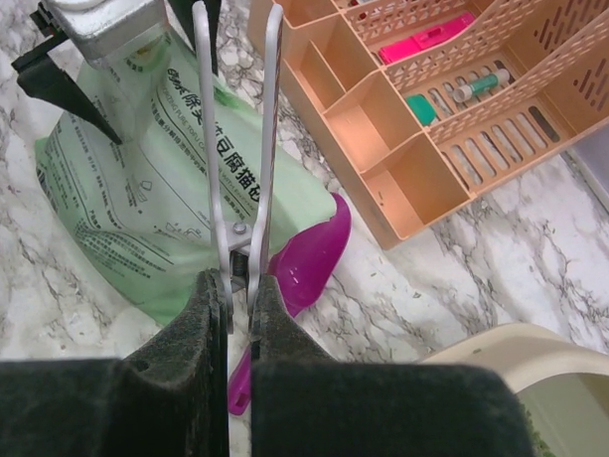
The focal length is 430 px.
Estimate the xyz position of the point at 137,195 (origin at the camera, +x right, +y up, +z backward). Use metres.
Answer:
(-0.122, 0.024, -0.305)

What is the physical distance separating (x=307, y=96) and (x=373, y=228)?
0.539ft

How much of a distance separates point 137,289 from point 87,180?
99 millimetres

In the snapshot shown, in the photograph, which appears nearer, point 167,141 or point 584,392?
point 167,141

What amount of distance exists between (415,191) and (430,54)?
0.154 m

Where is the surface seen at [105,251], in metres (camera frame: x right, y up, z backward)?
(-0.162, -0.019, -0.337)

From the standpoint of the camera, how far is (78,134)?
32.7 centimetres

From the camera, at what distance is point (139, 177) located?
0.991 feet

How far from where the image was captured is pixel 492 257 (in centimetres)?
52.3

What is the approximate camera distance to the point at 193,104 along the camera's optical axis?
284 mm

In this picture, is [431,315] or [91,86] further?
[431,315]

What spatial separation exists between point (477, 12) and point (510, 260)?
35.3cm

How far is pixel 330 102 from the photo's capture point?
19.87 inches

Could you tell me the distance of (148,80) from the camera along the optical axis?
275mm

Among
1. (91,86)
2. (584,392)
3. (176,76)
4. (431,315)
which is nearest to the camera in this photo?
(176,76)

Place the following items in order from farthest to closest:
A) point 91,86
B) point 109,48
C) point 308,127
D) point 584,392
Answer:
point 308,127, point 584,392, point 91,86, point 109,48

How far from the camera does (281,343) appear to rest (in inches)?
3.36

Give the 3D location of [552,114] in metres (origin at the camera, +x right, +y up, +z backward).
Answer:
(0.328, 0.151, -0.604)

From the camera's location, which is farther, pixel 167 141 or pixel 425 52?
pixel 425 52

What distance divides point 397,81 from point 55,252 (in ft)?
1.396

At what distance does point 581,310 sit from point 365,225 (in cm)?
27.2

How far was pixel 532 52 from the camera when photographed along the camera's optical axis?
59.0cm

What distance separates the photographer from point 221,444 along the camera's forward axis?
0.075 metres
